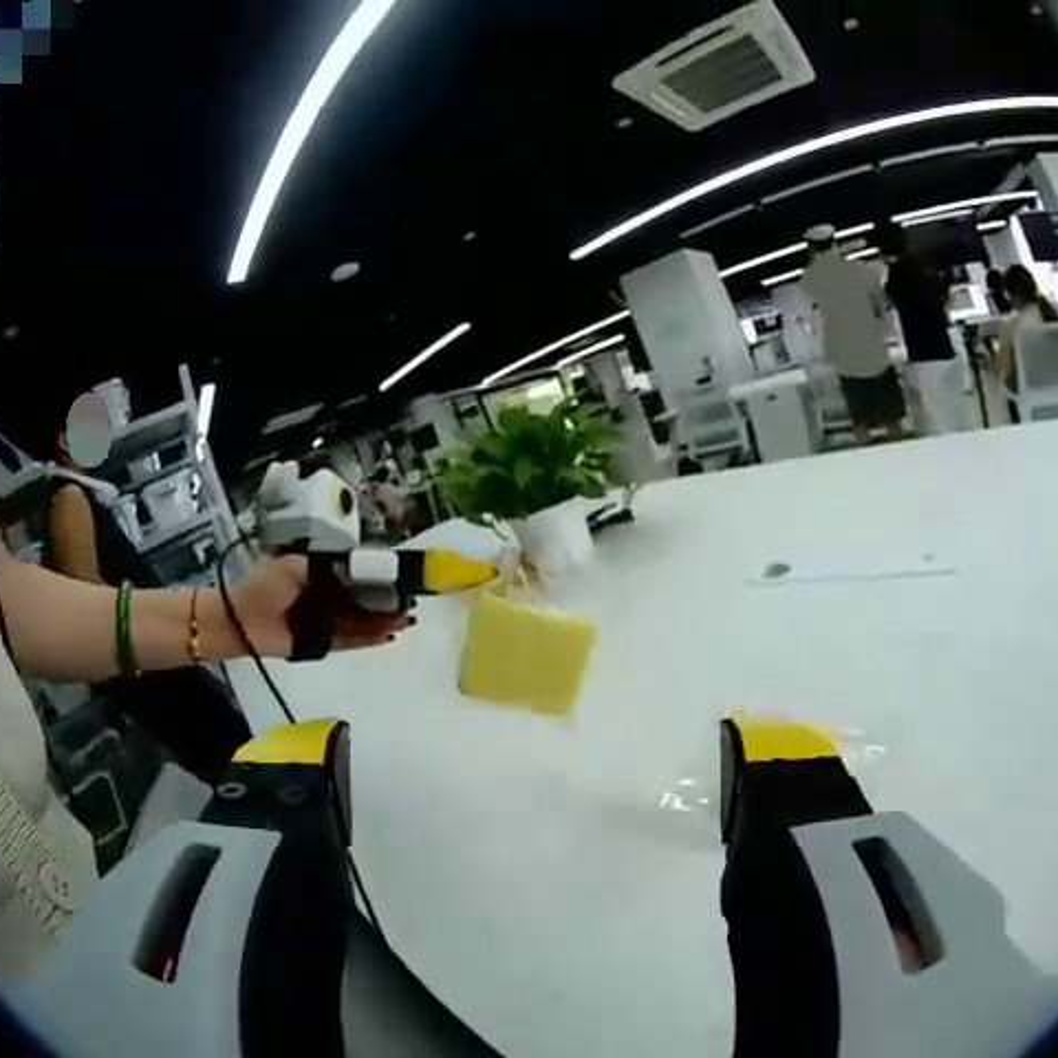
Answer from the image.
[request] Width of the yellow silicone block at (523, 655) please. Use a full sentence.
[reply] The span of the yellow silicone block at (523, 655) from edge to edge is 82 mm.
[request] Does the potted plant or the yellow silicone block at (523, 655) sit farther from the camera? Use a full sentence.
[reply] Comparing the yellow silicone block at (523, 655) and the potted plant, the more distant object is the potted plant.
